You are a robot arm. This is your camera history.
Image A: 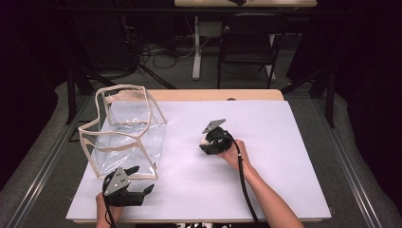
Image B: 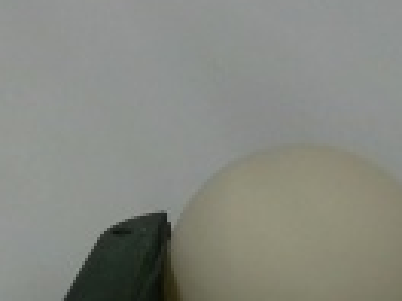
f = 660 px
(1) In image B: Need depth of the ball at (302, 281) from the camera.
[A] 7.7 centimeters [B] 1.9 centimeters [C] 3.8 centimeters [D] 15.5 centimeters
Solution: [A] 7.7 centimeters
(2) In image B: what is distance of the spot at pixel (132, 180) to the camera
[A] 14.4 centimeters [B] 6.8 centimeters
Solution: [A] 14.4 centimeters
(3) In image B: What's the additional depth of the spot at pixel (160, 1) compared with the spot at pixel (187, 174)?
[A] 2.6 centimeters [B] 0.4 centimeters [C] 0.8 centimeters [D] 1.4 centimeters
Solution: [A] 2.6 centimeters
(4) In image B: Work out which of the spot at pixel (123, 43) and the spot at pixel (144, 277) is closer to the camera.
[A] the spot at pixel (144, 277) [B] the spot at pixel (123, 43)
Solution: [A] the spot at pixel (144, 277)
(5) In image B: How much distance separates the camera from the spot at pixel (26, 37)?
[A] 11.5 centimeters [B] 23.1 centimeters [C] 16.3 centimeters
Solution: [C] 16.3 centimeters
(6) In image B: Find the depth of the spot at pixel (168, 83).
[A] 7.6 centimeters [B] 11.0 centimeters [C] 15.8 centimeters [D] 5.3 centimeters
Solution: [C] 15.8 centimeters
